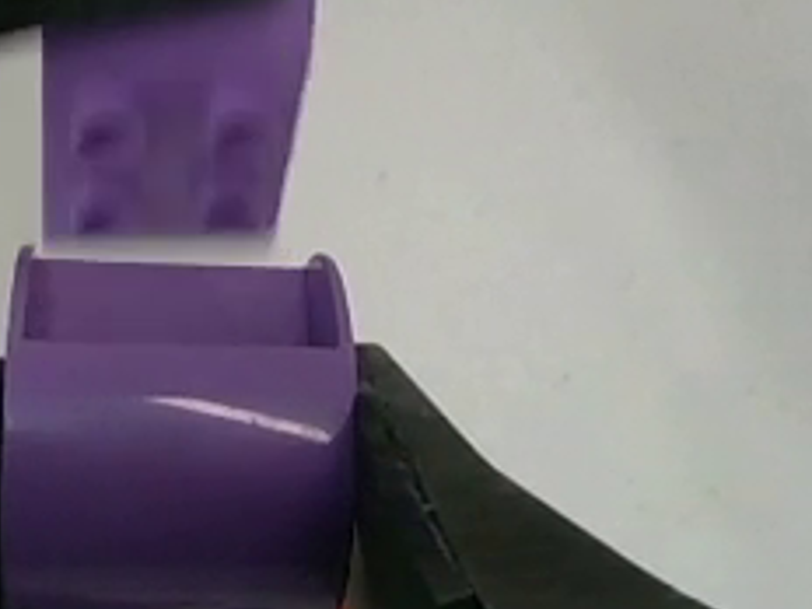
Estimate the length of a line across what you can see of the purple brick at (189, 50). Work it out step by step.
Actual span: about 3.1 cm
Edges: (43, 50), (309, 50)
Apparent span = 309 - 43 = 266 px
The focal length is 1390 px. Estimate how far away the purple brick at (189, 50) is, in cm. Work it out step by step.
Distance from the camera = focal length * actual span / apparent span = 1390 * 3.1 / 266 = 16.2 cm
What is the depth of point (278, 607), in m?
0.130
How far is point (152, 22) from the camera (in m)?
0.159
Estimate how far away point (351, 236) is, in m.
0.448
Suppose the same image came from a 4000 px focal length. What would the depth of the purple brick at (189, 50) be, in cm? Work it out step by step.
Distance from the camera = focal length * actual span / apparent span = 4000 * 3.1 / 266 = 46.6 cm
